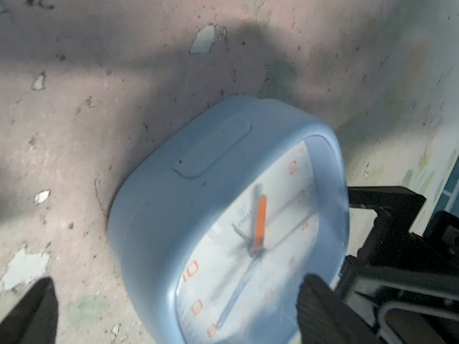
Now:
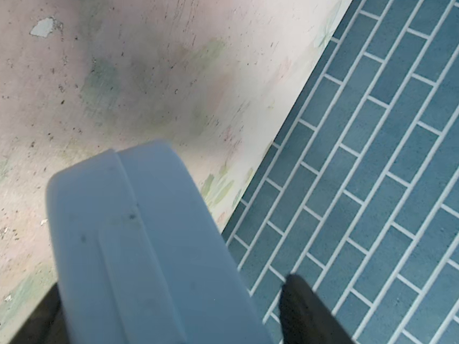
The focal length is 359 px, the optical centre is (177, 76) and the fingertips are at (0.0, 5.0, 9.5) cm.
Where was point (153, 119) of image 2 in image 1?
[340, 120]
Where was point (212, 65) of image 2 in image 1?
[405, 31]
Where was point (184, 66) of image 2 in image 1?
[373, 42]
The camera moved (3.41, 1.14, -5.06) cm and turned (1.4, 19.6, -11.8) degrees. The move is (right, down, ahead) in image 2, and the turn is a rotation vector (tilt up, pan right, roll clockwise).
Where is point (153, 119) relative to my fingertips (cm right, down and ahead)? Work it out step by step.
Match in image 1: (340, 120)
Lens distortion: small
With the camera's turn undone = (340, 120) rotated by (-1.4, -19.6, 11.8) degrees = (196, 143)
Shift in x = 196 - 153 = 43 px
Pixels from centre = 196 - 177 = 19 px
Depth = (focal length * move right - pixels from centre * move ahead) / shift = (359 * 3.41 - 19 * (-5.06)) / 43 = (1224.19 - (-96.14)) / 43 = 1320.33 / 43 = 30.7 cm
Right of the camera: about -2.1 cm
Down from the camera: about 3.4 cm
Offset = (right, down, depth) - fingertips = (-2.1, 3.4, 30.7) - (0.0, 5.0, 9.5) = (-2.1, -1.6, 21.2) cm
Would closing now pinch that exact spot? no
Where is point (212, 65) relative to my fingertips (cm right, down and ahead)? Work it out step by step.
Match in image 1: (405, 31)
Lens distortion: small
With the camera's turn undone = (405, 31) rotated by (-1.4, -19.6, 11.8) degrees = (262, 75)
Shift in x = 262 - 212 = 50 px
Pixels from centre = 262 - 177 = 85 px
Depth = (focal length * move right - pixels from centre * move ahead) / shift = (359 * 3.41 - 85 * (-5.06)) / 50 = (1224.19 - (-430.1)) / 50 = 1654.29 / 50 = 33.1 cm
Right of the camera = (x - centre x) * depth / focal length = (212 - 177) * 33.1 / 359 = 3.2 cm
Down from the camera = (y - centre y) * depth / focal length = (65 - 76) * 33.1 / 359 = -1.0 cm
Offset = (right, down, depth) - fingertips = (3.2, -1.0, 33.1) - (0.0, 5.0, 9.5) = (3.2, -6.0, 23.6) cm
Would closing now pinch that exact spot? no
